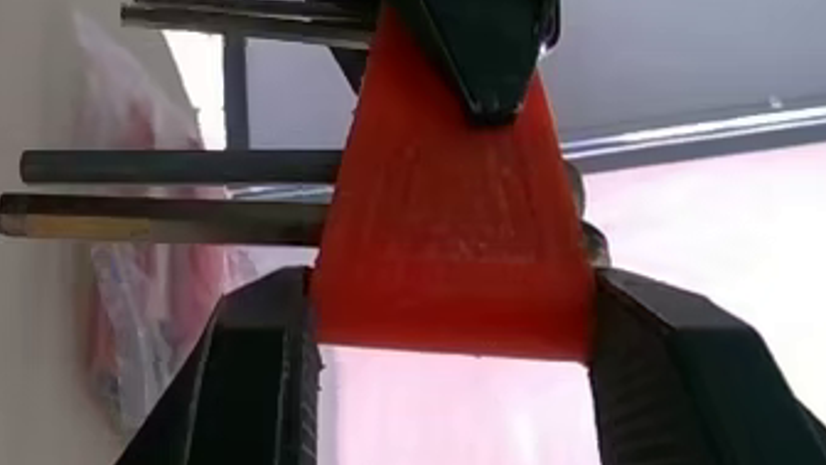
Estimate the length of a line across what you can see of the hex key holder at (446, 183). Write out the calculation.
Actual size ≈ 2.4 cm
Opposite edges: (338, 175), (571, 193)
Size in the image = √((571 − 338)² + (193 − 175)²) = 234 px
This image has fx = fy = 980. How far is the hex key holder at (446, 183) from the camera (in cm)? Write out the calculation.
Distance = focal length × actual size / size in the image = 980 × 2.4 / 234 = 10.1 cm
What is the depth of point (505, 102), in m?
0.105
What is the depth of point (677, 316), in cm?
8.0
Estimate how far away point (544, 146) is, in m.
0.104
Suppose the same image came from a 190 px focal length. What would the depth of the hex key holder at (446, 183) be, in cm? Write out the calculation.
Distance = focal length × actual size / size in the image = 190 × 2.4 / 234 = 1.9 cm
